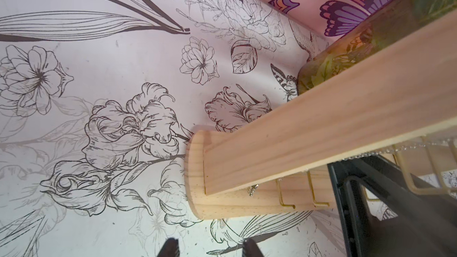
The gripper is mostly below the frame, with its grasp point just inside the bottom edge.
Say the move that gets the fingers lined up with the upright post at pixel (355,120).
Right by 7.0cm, up by 3.9cm.
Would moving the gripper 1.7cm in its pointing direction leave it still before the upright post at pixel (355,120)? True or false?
True.
